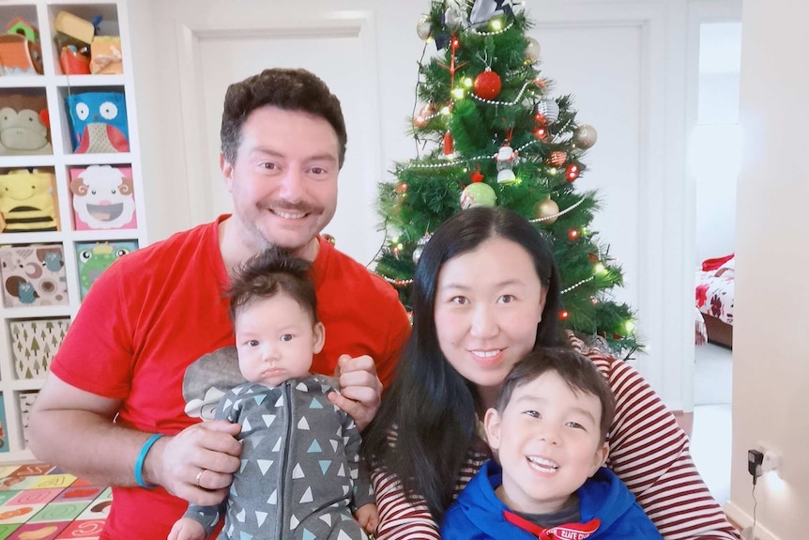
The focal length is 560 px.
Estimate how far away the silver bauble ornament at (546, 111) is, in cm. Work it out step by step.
Edge pixels: (548, 99), (548, 124)
Real size ≈ 8.9 cm
Apparent size = 124 - 99 = 25 px
Depth = focal length × real size / apparent size = 560 × 8.9 / 25 = 199.4 cm
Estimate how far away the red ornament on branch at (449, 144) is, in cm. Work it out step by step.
Edge pixels: (448, 131), (448, 156)
Real size ≈ 8.3 cm
Apparent size = 156 - 131 = 25 px
Depth = focal length × real size / apparent size = 560 × 8.3 / 25 = 185.9 cm
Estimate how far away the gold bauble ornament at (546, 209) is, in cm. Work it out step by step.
Edge pixels: (548, 197), (548, 224)
Real size ≈ 8.9 cm
Apparent size = 224 - 197 = 27 px
Depth = focal length × real size / apparent size = 560 × 8.9 / 27 = 184.6 cm
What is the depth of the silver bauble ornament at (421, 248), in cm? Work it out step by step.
Edge pixels: (428, 232), (412, 261)
Real size ≈ 11.2 cm
Apparent size = √((428 - 412)² + (261 - 232)²) = 33 px
Depth = focal length × real size / apparent size = 560 × 11.2 / 33 = 190.1 cm
